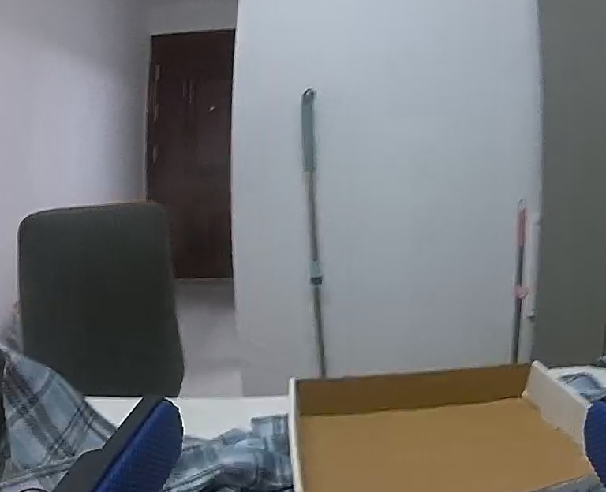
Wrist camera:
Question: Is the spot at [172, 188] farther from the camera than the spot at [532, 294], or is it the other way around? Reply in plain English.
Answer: My answer is the spot at [172, 188].

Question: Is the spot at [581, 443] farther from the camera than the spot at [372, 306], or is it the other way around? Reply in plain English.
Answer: My answer is the spot at [372, 306].

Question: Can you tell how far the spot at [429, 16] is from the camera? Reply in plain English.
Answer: It's 1.35 m away.

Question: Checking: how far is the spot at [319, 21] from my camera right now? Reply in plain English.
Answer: Close to 1.37 m.

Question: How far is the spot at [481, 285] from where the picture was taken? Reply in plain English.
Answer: I'd estimate 1.46 m.

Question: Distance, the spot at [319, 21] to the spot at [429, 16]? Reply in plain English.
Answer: My estimate is 0.34 m.

